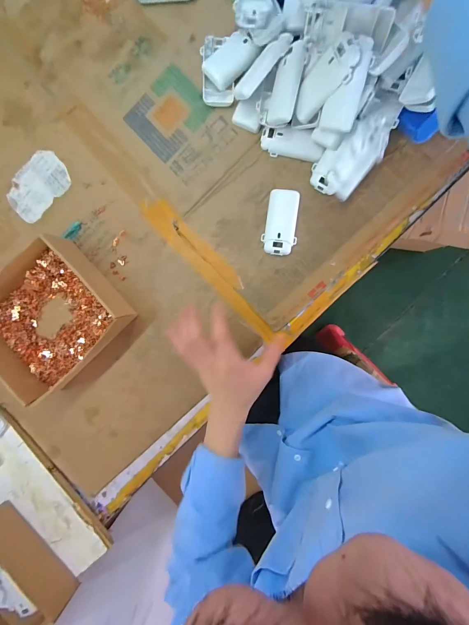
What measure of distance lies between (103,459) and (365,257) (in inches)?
22.01

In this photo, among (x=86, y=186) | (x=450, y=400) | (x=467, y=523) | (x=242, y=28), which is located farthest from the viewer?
(x=450, y=400)

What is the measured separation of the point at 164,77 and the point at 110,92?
3.65 inches

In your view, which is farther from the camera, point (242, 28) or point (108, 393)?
point (108, 393)

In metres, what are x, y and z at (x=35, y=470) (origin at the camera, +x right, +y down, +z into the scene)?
(-0.352, 0.279, 0.521)

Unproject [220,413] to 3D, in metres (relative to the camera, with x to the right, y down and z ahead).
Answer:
(-0.019, 0.135, 0.391)

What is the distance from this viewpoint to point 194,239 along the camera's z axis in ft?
1.530

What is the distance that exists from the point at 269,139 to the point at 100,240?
310 mm

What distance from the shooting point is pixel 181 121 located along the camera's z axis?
45.1cm

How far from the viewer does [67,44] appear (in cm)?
46.5

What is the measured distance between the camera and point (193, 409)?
0.497m

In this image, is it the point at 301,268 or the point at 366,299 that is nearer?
the point at 301,268

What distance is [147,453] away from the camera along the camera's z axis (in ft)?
1.670

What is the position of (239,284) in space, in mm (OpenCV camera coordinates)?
(8, -44, 462)

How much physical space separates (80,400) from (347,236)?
51.8cm

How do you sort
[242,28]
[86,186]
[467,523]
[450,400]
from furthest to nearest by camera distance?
[450,400], [86,186], [242,28], [467,523]

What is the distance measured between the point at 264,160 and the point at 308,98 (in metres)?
0.095

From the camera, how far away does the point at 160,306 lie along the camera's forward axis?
1.605 feet

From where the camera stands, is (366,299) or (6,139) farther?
(366,299)

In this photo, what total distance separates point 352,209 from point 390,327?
31.70 inches

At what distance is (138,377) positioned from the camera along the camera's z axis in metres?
0.493

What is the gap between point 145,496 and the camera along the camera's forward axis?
0.810m

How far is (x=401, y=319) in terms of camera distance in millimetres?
1059
